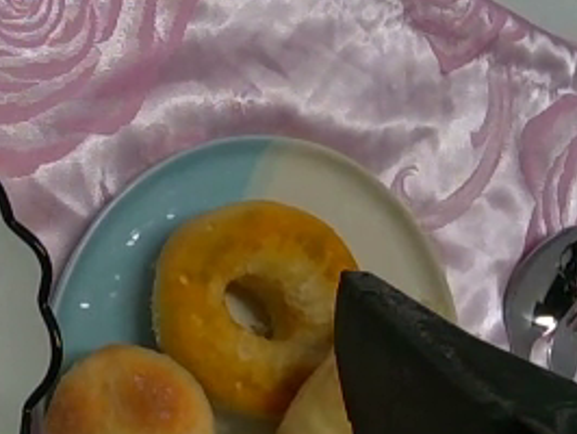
The surface at (94, 339) and the surface at (79, 35) are 5 inches apart.
The actual distance between the surface at (476, 350) and the surface at (44, 5) is close to 11 inches.
Of the two, the surface at (16, 87) and the surface at (476, 350), the one nearest the camera is the surface at (476, 350).
The surface at (16, 87) and the surface at (233, 209) are 4 inches apart.
